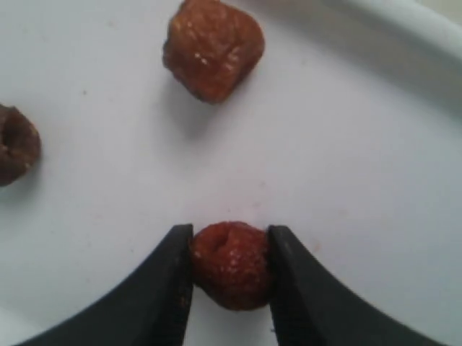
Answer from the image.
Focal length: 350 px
What's the reddish date @ (232, 264)'s width (inches)? No need to be exact. Digits only. 1
The reddish date @ (232, 264) from the white tray @ (346, 166), distance (inches)? No need to be exact. Digits only. 2
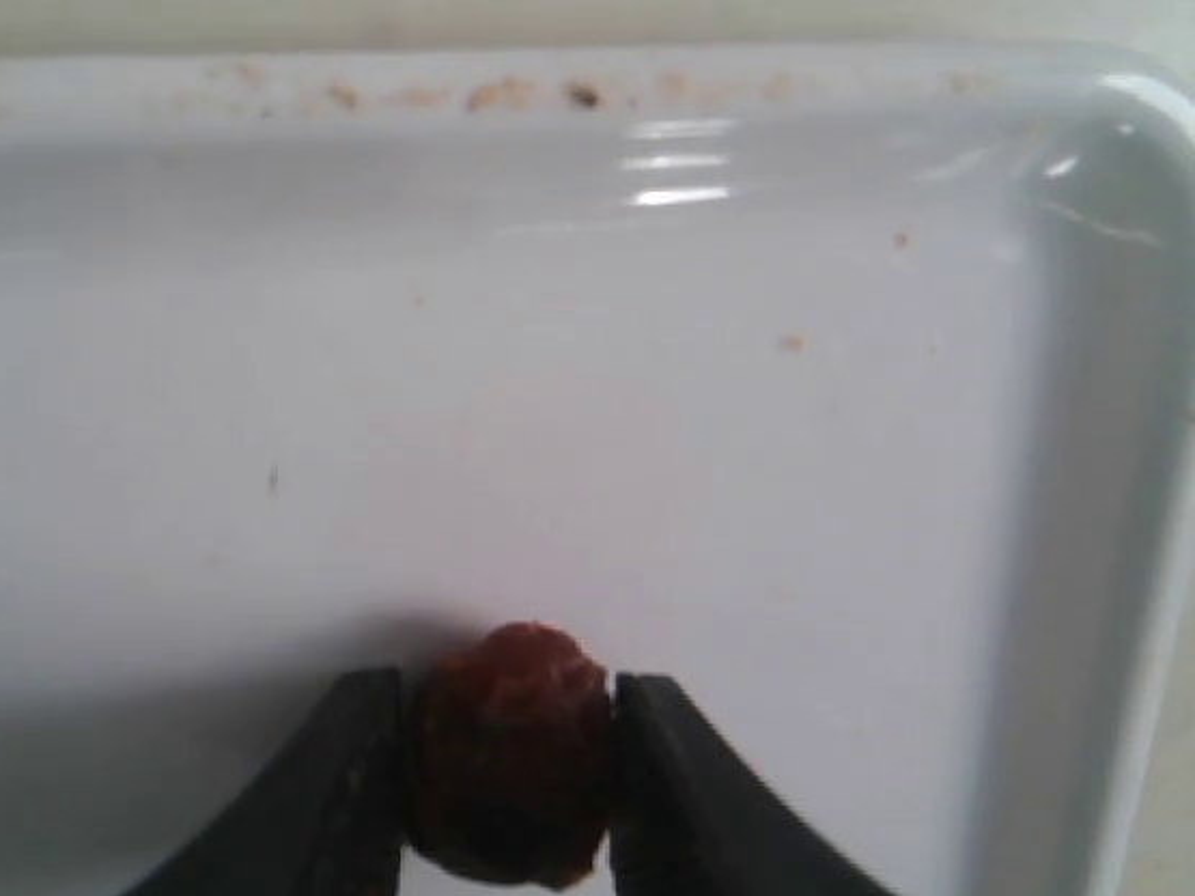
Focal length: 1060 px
The tray @ (143, 388) from the wrinkled reddish-brown date @ (511, 750), distance (inches)? No need to be exact. Digits only. 2
